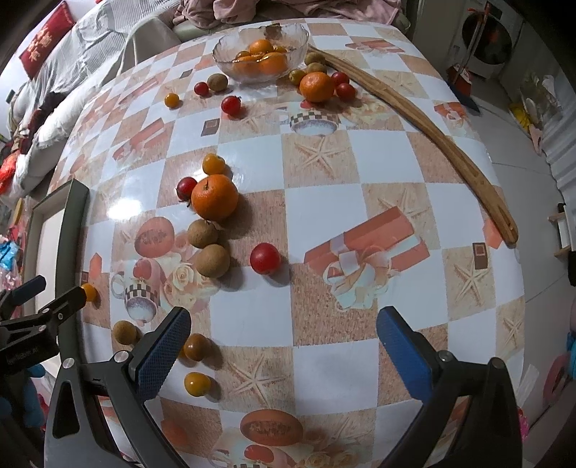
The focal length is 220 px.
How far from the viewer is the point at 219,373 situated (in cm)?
15.5

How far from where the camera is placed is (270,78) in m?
0.21

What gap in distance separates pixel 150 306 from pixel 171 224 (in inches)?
3.19

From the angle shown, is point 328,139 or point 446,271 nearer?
point 446,271

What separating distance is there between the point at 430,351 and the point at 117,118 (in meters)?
0.48

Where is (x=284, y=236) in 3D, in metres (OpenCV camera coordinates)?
(0.002, -0.007, 0.174)

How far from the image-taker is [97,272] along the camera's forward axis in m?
0.19

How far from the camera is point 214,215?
0.17 metres

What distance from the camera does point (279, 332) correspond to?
158mm

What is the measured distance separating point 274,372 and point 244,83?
0.32 meters

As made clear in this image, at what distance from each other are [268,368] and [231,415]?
0.198 feet

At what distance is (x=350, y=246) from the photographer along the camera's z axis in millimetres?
166

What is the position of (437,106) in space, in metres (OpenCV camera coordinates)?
(0.195, -0.176, 0.186)

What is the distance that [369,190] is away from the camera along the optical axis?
17.4cm

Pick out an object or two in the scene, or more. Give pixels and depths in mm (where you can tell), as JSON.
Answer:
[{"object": "glass bowl", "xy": [223, 54]}, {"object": "red tomato", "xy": [265, 258], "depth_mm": 152}, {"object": "tangerine", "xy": [215, 197], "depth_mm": 158}, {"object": "long wooden stick", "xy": [425, 122], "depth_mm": 171}]

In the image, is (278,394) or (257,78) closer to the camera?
(278,394)

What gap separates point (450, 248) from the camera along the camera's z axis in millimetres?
153

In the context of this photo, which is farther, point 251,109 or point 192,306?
point 251,109
